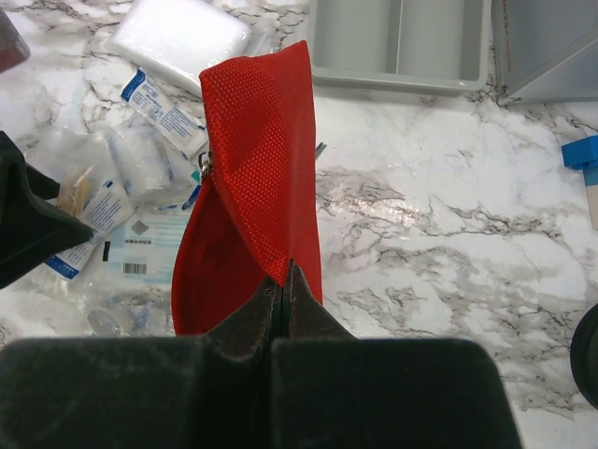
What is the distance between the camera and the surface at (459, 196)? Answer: I'd estimate 318 millimetres.
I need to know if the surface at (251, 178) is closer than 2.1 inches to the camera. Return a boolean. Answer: false
